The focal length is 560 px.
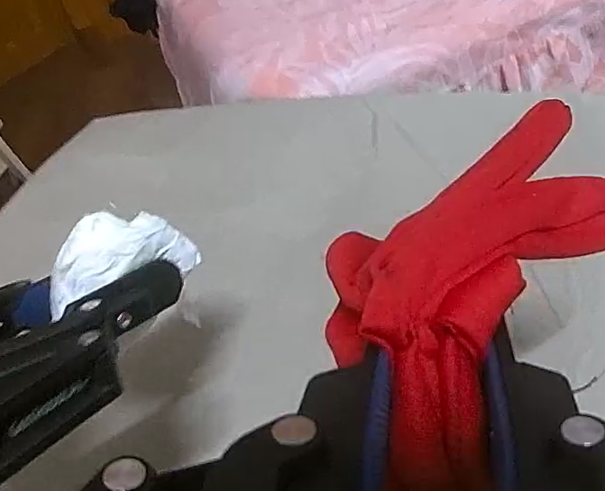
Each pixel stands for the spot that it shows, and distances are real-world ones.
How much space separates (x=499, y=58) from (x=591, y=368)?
509 mm

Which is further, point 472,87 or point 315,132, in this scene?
point 472,87

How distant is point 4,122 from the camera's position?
2698mm

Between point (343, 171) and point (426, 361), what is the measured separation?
0.267 meters

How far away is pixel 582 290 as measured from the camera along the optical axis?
0.234 metres

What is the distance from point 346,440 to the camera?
8.4 centimetres

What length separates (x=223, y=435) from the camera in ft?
0.824

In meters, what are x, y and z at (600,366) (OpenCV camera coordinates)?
(0.122, 0.054, 0.204)

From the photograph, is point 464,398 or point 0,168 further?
point 0,168

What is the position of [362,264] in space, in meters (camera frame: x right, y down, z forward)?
(0.015, 0.005, 0.134)

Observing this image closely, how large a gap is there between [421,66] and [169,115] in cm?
28.2

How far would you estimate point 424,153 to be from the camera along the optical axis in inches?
13.61

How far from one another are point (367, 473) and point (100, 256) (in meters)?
0.150

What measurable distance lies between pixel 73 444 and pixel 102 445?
0.023 metres

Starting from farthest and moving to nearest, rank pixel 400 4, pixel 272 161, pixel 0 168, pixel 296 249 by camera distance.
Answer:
pixel 0 168 → pixel 400 4 → pixel 272 161 → pixel 296 249

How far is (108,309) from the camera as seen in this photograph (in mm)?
178

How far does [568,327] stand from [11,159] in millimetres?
1992

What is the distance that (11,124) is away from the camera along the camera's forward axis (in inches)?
102.54

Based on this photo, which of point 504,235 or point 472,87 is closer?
point 504,235

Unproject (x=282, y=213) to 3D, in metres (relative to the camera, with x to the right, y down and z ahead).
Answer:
(-0.013, -0.020, 0.353)

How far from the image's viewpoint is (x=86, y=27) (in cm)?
299.4

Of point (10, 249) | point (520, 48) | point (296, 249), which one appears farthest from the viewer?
point (520, 48)

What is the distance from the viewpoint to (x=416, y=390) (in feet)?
0.339
